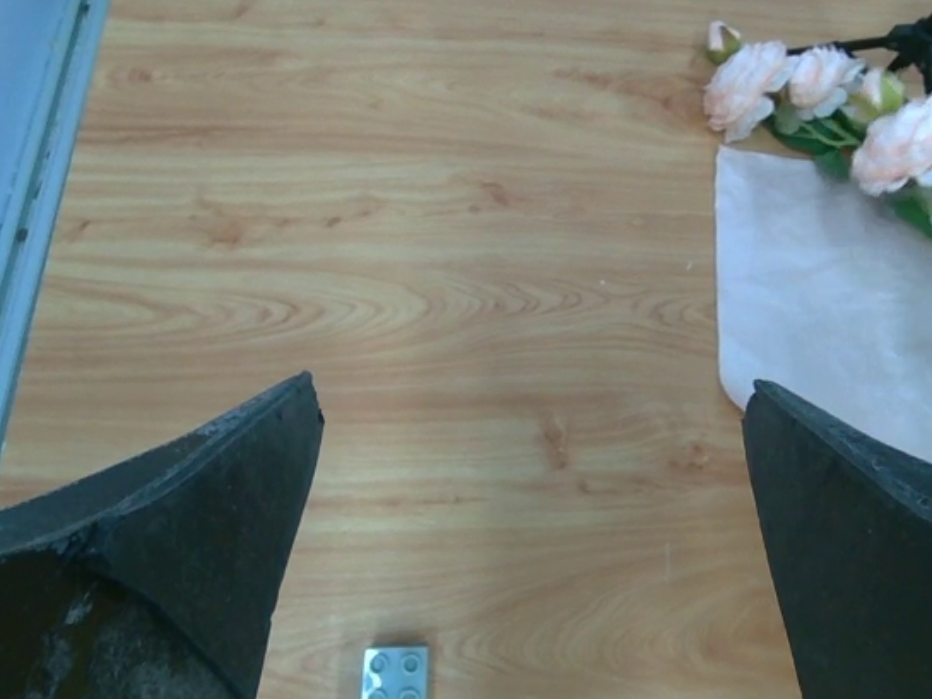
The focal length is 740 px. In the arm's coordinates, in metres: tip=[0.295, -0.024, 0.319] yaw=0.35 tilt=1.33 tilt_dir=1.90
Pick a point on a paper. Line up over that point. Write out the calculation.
Paper: pixel (864, 317)
Spot straight below the gripper: (479, 559)
Error right in the picture ≈ 0.264 m
Error up in the picture ≈ 0.166 m
Picture right, in the arm's axes = (cos(yaw), sin(yaw)) = (cos(0.35), sin(0.35)) = (0.939, 0.343)
Picture up, in the arm's axes = (-sin(yaw), cos(yaw)) = (-0.343, 0.939)
Move = error right × picture right + error up × picture up = 0.264 × (0.939, 0.343) + 0.166 × (-0.343, 0.939) = (0.191, 0.246) m
Goal = tip + move = (0.295, -0.024) + (0.191, 0.246) = (0.486, 0.222) m
Distance to move = √(0.191² + 0.246²) = 0.311 m
Already lined up (within 0.02 m)? 0.311 ≥ 0.02, so no
